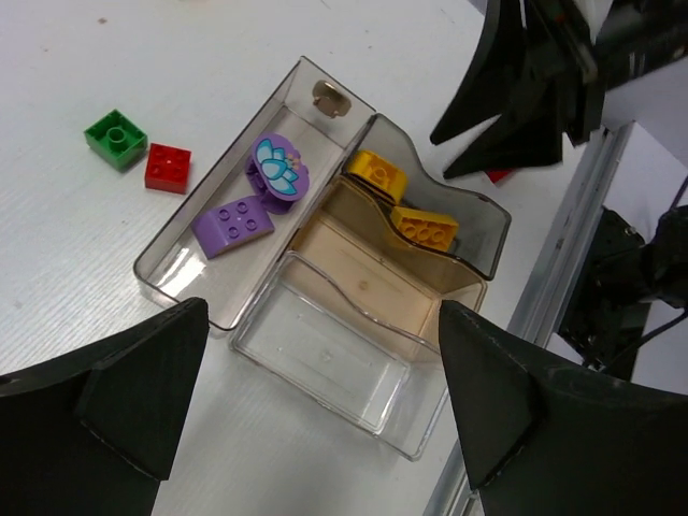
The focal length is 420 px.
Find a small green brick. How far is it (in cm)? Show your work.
Location: (113, 137)
Edges: (100, 156), (132, 124)
Apparent span = √((132 - 100)² + (156 - 124)²) = 45 px
Actual span ≈ 3.5 cm
Depth = focal length · actual span / apparent span = 420 · 3.5 / 45 = 32.7 cm
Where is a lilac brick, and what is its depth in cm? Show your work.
Location: (232, 225)
Edges: (198, 239), (265, 210)
Apparent span = √((265 - 198)² + (239 - 210)²) = 73 px
Actual span ≈ 5.9 cm
Depth = focal length · actual span / apparent span = 420 · 5.9 / 73 = 33.9 cm
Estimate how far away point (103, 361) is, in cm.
8.8
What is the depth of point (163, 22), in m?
0.388
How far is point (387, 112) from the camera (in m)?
0.458
